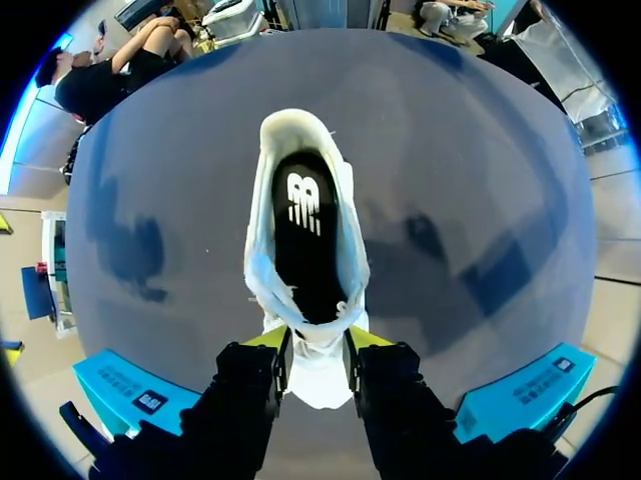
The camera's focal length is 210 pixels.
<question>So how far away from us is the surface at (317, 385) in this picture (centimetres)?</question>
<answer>17.7cm</answer>
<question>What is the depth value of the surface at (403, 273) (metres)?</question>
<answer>0.228m</answer>
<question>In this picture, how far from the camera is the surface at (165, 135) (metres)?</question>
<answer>0.252m</answer>
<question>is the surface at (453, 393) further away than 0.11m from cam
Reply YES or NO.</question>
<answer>YES</answer>
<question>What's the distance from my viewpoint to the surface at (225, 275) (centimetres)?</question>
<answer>24.3cm</answer>
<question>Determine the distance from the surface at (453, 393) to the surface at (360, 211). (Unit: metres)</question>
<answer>0.318m</answer>
